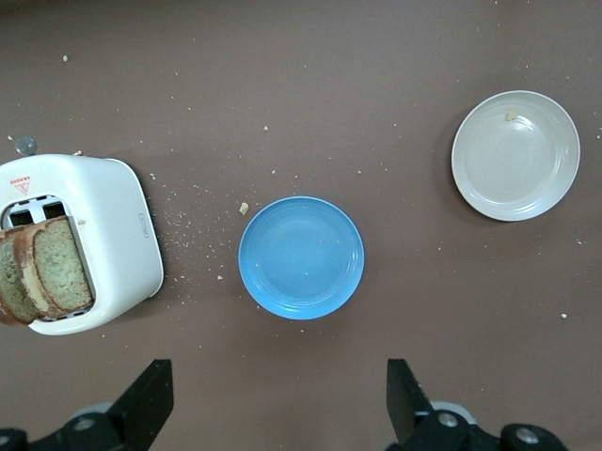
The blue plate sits 0.589 meters from the camera.
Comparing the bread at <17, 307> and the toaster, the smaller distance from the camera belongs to the bread.
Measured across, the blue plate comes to 0.196 meters.
